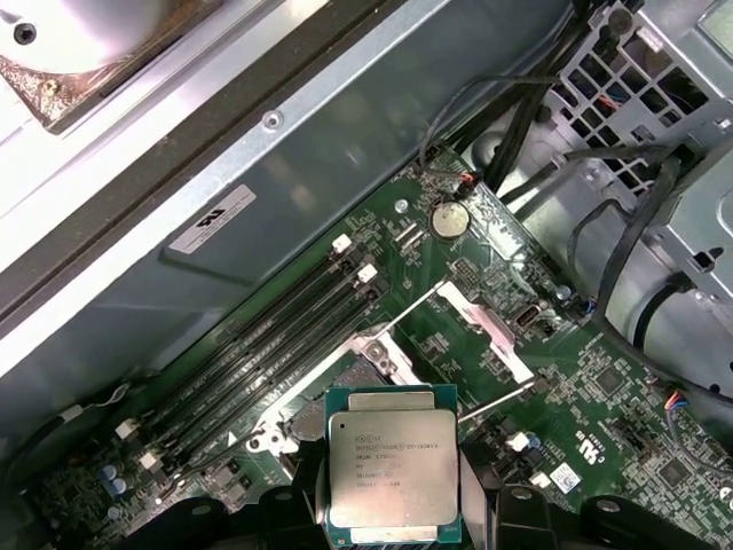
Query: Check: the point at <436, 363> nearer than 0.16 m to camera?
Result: nope
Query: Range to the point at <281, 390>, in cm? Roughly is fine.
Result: approx. 25 cm
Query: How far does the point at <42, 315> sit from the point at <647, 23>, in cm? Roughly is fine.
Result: approx. 23 cm
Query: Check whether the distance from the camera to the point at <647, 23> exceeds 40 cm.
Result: nope
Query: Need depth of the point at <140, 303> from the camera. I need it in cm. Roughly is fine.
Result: approx. 16 cm
